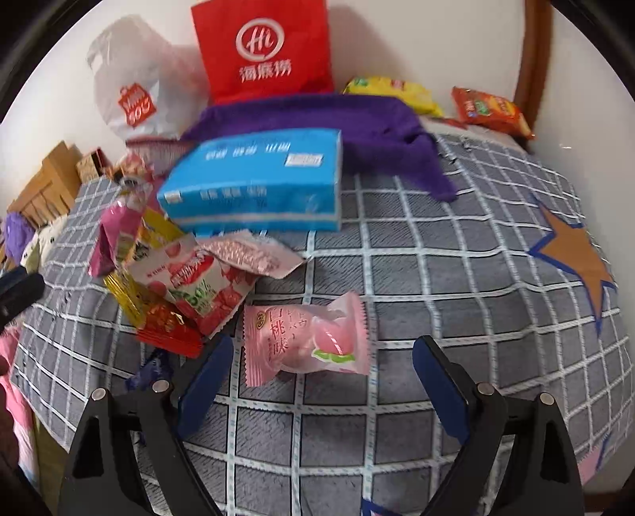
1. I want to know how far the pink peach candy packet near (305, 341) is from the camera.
It's roughly 125mm from the lens.
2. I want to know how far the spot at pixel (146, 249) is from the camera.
It's roughly 133mm from the lens.
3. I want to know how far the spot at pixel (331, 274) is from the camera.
It's roughly 176mm from the lens.
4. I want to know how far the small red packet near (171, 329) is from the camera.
It's roughly 129mm from the lens.
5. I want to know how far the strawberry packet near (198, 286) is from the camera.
It's roughly 133mm from the lens.
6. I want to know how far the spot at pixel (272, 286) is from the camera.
It's roughly 174mm from the lens.
